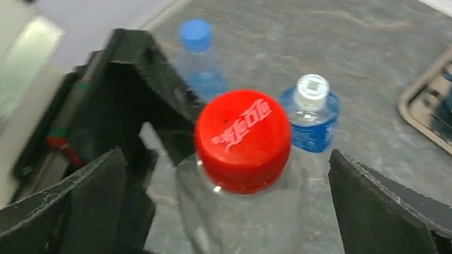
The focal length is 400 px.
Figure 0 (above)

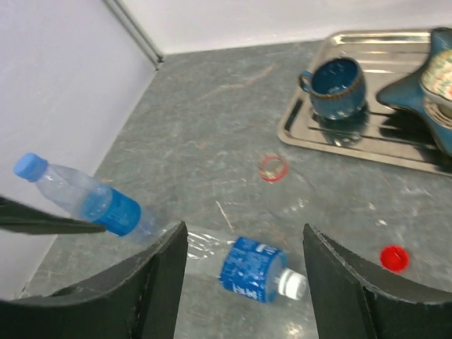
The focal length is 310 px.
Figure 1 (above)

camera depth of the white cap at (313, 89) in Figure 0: 391 millimetres
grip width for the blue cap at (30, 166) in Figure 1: 35 millimetres
